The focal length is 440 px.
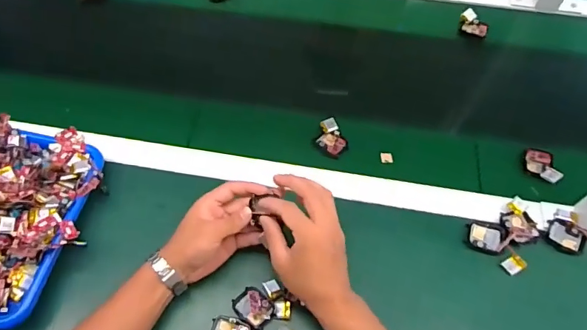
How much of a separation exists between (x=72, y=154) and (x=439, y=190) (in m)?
0.490

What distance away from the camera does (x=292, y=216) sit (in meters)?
0.453

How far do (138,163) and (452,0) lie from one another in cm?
63.0

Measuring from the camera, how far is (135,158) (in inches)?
23.37

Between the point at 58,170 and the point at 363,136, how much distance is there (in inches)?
16.31

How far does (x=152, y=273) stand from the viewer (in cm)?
45.9

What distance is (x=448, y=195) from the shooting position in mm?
601

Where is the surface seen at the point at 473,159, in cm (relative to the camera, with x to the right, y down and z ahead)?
(24.6, -0.6, 63.2)

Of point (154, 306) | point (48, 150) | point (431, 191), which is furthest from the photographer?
point (431, 191)

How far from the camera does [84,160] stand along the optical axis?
55.5cm

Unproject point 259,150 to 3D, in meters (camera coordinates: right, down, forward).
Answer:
(-0.051, -0.020, 0.644)

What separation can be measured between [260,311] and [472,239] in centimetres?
27.6

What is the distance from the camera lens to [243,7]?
31.71 inches

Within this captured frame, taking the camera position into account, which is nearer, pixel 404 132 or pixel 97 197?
pixel 97 197

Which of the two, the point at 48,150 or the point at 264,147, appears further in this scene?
the point at 264,147

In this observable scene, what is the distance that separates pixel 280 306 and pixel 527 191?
1.225ft

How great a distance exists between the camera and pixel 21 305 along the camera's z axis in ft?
1.482

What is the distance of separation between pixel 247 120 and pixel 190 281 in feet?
0.839

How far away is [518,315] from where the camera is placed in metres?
0.527

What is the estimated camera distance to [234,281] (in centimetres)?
51.2

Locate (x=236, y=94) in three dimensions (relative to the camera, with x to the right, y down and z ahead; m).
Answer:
(-0.113, -0.136, 0.857)

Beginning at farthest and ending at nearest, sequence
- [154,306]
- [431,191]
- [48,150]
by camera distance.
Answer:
1. [431,191]
2. [48,150]
3. [154,306]
